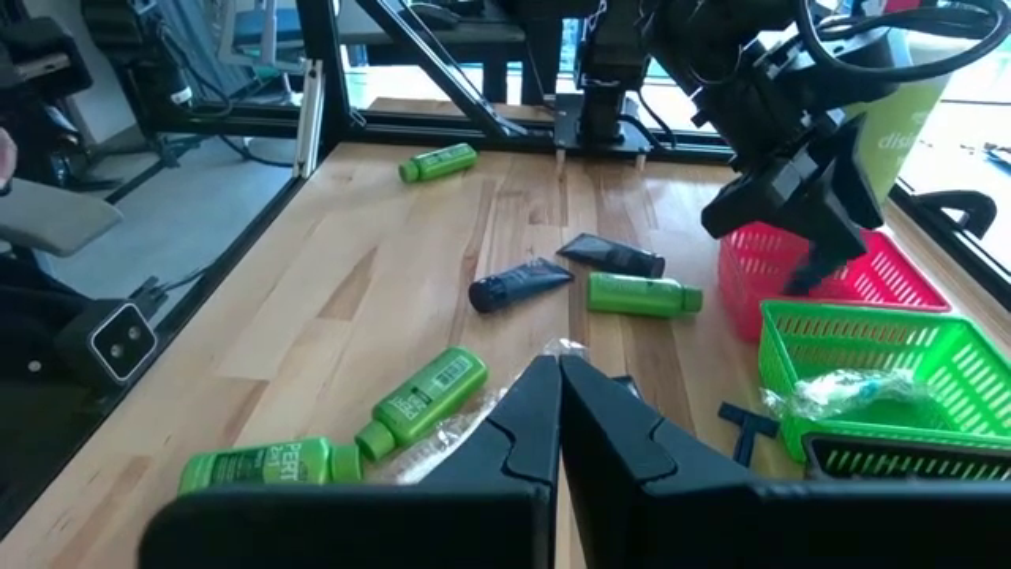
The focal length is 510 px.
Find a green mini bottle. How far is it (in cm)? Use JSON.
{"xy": [433, 165], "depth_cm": 61.4}
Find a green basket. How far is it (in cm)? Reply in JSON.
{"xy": [823, 339], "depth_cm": 38.7}
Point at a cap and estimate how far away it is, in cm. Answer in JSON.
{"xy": [376, 443], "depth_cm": 31.3}
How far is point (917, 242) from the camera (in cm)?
55.7
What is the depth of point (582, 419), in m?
0.081
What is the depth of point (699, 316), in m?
0.446
